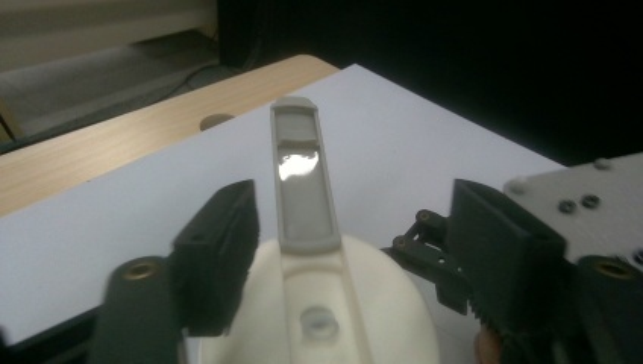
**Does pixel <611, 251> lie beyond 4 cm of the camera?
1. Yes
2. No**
1

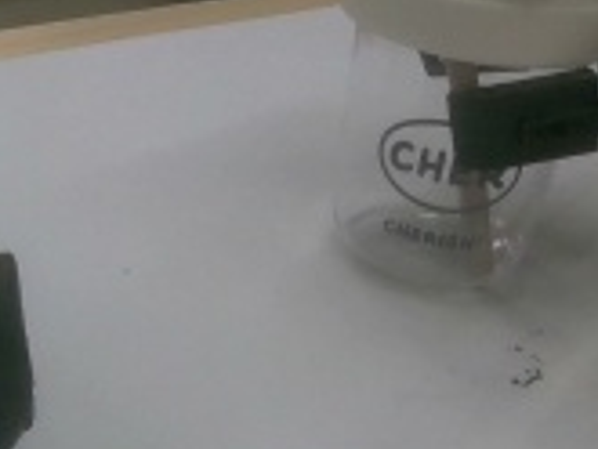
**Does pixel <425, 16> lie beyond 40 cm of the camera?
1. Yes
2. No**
2

